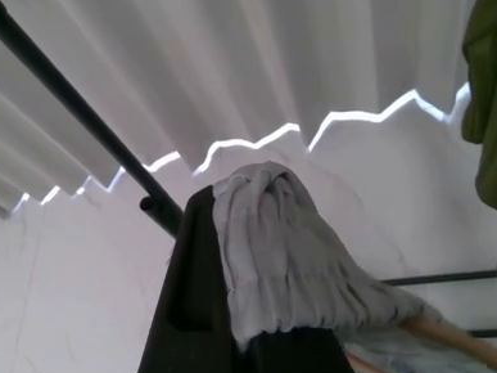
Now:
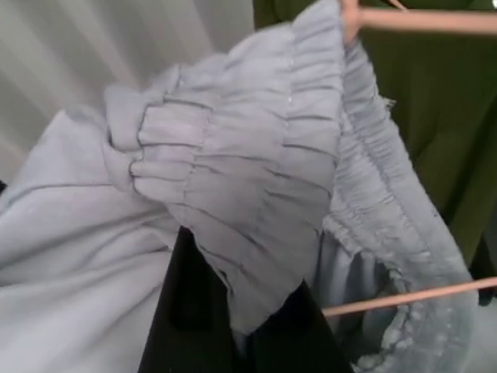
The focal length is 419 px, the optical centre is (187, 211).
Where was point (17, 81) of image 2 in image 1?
[150, 21]
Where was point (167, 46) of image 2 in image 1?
[319, 10]
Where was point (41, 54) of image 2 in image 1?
out of view
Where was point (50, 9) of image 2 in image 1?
out of view
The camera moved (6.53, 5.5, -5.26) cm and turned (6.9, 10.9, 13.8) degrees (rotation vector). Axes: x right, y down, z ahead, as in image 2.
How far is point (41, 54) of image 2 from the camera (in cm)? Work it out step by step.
Match in image 1: out of view, so can't triangulate
Depth by eye ≈ 110.1 cm
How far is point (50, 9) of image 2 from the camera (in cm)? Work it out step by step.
Match in image 1: out of view, so can't triangulate
Depth by eye ≈ 100.6 cm
